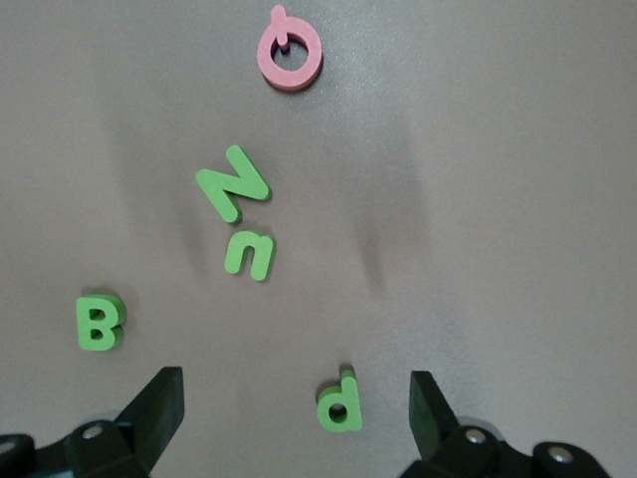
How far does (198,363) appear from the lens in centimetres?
22.4

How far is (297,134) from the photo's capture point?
0.665 ft

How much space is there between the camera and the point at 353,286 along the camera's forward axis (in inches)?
8.31

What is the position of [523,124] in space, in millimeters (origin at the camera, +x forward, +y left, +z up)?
(193, -101, 60)

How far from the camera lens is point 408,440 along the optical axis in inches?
8.69

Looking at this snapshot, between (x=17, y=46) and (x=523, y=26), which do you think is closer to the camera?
(x=523, y=26)

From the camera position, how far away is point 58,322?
22.8 centimetres

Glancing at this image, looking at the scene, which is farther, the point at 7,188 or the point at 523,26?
the point at 7,188

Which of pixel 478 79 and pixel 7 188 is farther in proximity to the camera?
pixel 7 188

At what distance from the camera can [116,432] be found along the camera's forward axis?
0.105 metres

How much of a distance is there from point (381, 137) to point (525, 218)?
8.5cm

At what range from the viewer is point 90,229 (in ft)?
0.718

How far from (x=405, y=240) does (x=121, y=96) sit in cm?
17.2

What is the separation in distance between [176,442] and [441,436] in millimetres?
183

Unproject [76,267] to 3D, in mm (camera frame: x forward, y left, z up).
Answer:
(223, 143, -14)

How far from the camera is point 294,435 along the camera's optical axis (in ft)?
0.741

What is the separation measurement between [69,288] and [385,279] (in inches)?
7.24

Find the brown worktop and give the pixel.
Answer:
(497, 149)

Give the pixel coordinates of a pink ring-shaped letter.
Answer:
[290,55]
